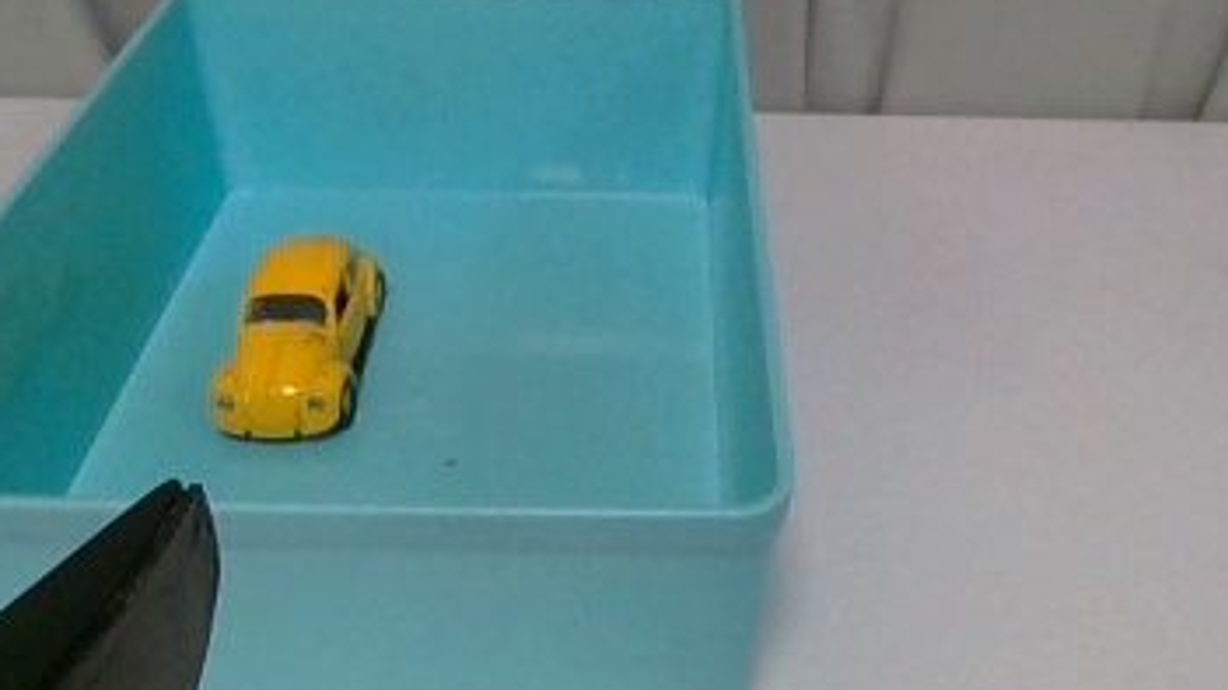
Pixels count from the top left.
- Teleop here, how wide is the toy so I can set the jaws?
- 4.3 centimetres
